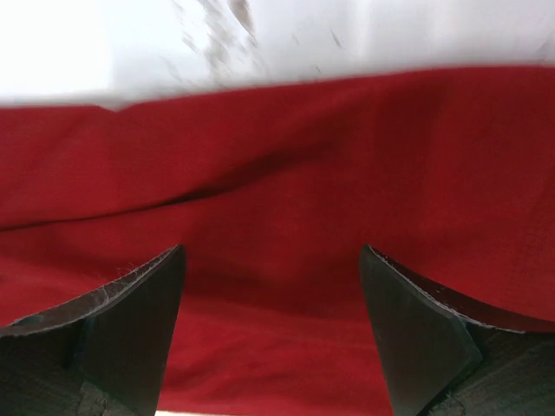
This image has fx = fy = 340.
### How much farther forward along the gripper's axis is the red cloth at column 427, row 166 than the fingertips? Report lengths in m.
Along the tool axis, the red cloth sits beyond the tool tip by 0.027 m.

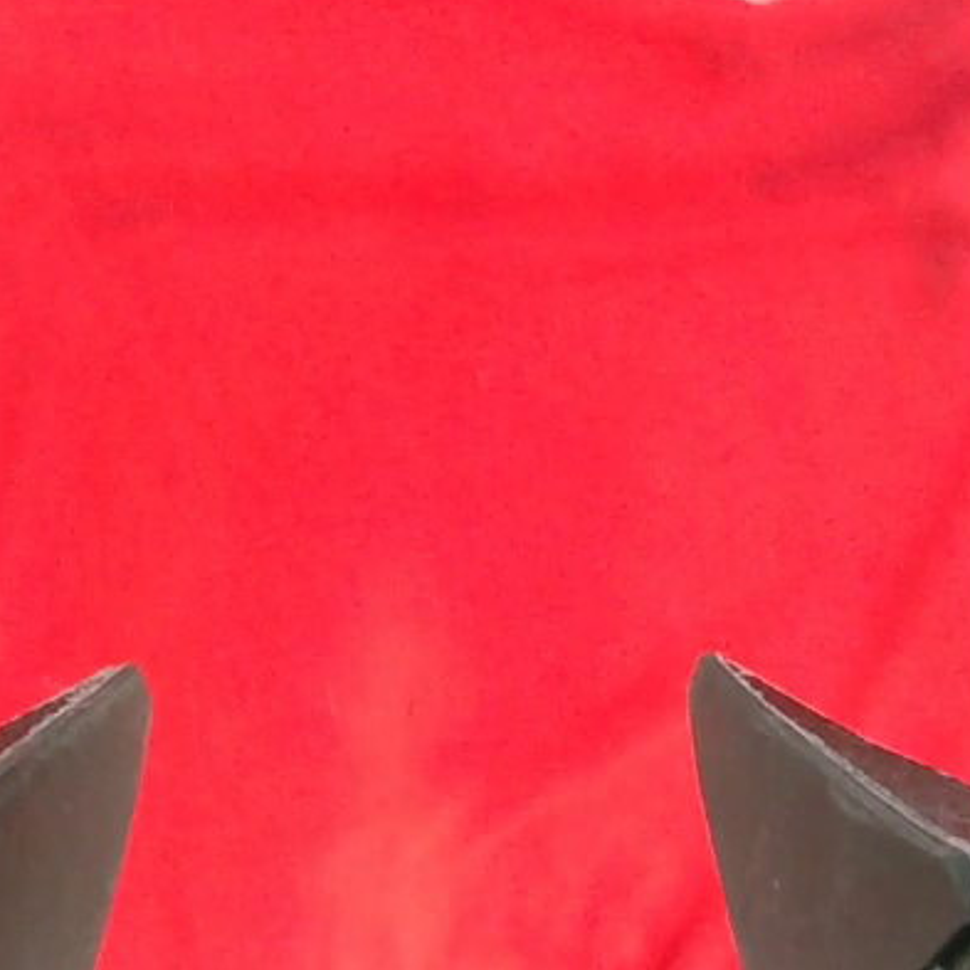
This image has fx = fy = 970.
### How much farther forward along the gripper's axis is the red cloth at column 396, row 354 than the fingertips? Report lengths in m.
Along the tool axis, the red cloth sits beyond the tool tip by 0.181 m.

